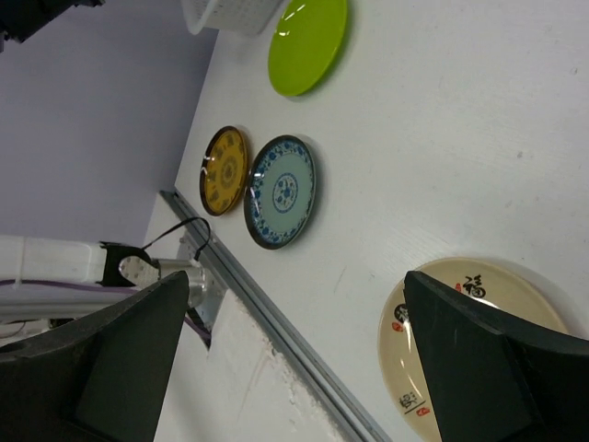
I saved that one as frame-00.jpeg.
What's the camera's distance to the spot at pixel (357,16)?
about 41.8 cm
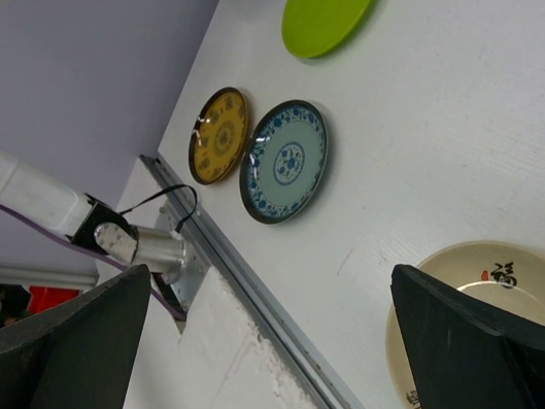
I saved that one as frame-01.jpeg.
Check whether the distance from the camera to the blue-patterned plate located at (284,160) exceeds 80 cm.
no
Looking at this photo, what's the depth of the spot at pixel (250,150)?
about 53.1 cm
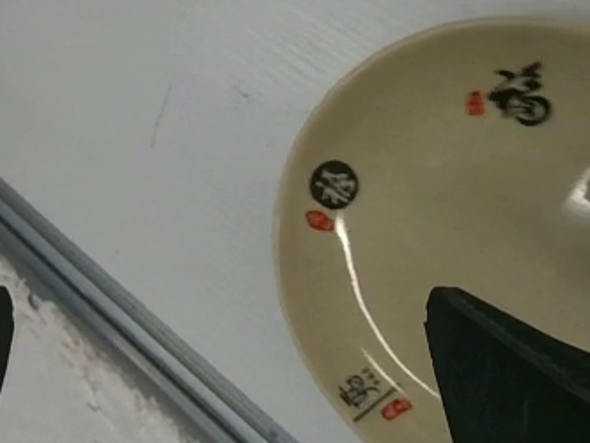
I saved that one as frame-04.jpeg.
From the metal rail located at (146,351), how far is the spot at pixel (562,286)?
about 19.0 cm
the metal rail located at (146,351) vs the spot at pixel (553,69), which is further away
the metal rail located at (146,351)
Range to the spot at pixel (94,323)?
about 33.9 cm
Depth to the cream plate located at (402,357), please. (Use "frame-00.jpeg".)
about 31.3 cm
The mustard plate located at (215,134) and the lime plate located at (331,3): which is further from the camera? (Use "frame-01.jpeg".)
the mustard plate
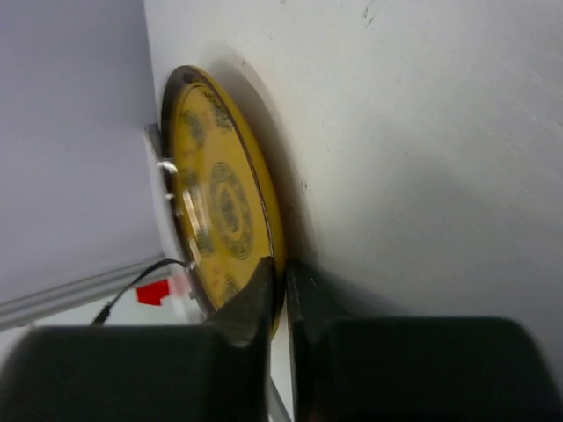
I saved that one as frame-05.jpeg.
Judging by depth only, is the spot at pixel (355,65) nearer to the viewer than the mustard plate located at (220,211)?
yes
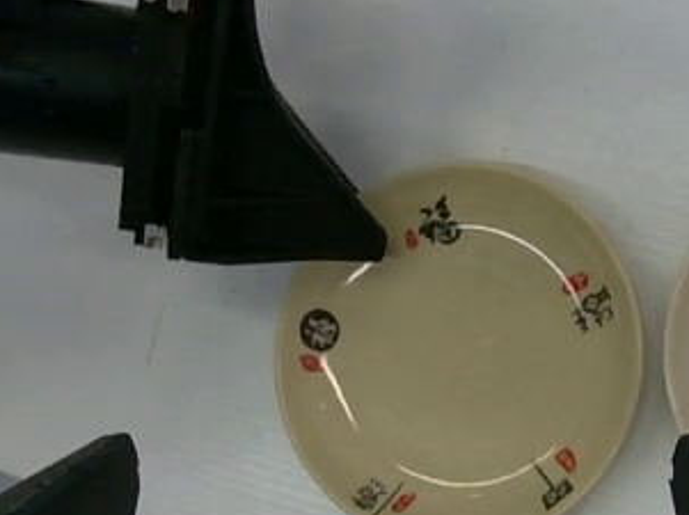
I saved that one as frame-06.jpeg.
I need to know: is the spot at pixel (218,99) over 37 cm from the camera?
no
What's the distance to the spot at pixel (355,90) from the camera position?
about 39.7 cm
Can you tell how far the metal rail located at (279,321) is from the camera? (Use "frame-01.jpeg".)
about 44.2 cm
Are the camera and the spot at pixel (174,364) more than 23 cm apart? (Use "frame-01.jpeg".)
yes
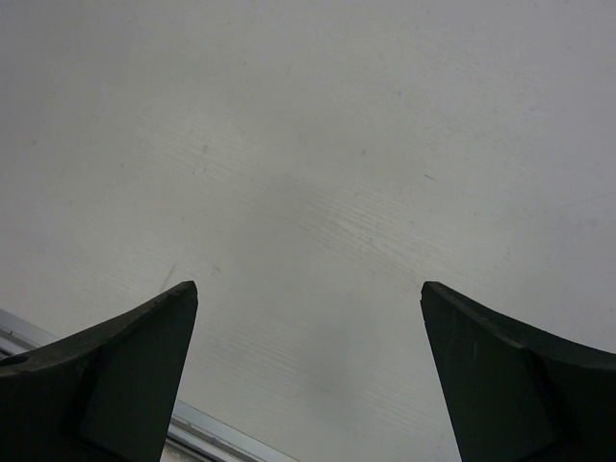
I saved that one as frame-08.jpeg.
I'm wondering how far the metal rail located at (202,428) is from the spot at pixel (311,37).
about 36.3 cm
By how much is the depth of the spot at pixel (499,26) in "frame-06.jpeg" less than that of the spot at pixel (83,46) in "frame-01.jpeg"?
31.6 cm
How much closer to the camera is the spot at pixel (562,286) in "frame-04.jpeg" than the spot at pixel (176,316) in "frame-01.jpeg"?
37.1 cm
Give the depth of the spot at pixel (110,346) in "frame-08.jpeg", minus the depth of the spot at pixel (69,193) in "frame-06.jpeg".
-37.1 cm
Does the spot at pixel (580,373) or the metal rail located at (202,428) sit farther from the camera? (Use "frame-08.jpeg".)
the metal rail located at (202,428)
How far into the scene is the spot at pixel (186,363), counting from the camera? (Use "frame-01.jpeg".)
about 55.5 cm
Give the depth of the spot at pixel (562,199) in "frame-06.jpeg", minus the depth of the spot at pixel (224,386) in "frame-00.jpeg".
-20.0 cm
